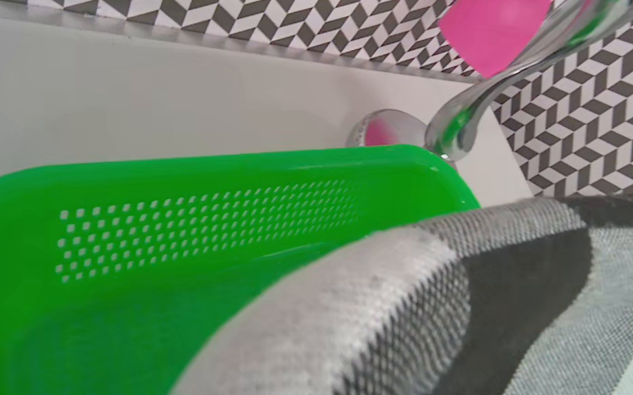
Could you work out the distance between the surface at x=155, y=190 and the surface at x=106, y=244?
4.7 centimeters
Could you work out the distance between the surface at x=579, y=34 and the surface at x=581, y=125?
34.4 centimeters
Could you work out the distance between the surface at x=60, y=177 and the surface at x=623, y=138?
68.7 centimeters
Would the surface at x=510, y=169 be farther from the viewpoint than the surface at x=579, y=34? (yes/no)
Yes
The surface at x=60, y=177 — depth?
22.8 centimeters
